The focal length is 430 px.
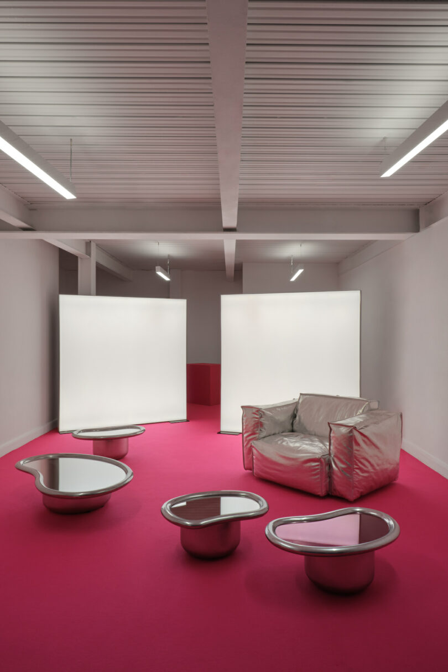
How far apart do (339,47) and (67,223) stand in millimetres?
4117

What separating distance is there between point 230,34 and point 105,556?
3.29 metres

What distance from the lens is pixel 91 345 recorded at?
7227mm

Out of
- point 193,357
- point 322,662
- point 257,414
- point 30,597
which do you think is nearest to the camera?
point 322,662

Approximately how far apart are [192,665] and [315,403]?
346 cm

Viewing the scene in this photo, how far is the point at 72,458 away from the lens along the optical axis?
445 centimetres

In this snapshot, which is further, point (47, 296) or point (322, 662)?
point (47, 296)

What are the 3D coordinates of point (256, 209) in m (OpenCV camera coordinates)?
(0.43, -1.65, 5.59)

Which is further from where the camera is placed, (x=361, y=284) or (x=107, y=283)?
(x=107, y=283)

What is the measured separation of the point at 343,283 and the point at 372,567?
7.58m

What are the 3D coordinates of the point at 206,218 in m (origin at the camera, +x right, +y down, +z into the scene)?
(-0.23, -1.55, 5.64)

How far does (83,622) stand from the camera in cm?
233

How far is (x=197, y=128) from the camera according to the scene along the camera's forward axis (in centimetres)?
351

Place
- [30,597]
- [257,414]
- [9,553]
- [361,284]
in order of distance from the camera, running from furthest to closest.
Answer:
[361,284] > [257,414] > [9,553] > [30,597]

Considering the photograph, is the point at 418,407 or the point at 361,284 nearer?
the point at 418,407

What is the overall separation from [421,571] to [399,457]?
1767 millimetres

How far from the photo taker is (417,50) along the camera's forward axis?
256 centimetres

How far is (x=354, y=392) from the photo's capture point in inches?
261

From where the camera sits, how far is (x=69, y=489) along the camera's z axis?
3.50m

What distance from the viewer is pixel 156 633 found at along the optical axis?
2.24 metres

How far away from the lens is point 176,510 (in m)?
3.02

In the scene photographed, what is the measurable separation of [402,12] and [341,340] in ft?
16.2

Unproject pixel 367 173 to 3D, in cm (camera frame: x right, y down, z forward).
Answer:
(149, -168, 445)
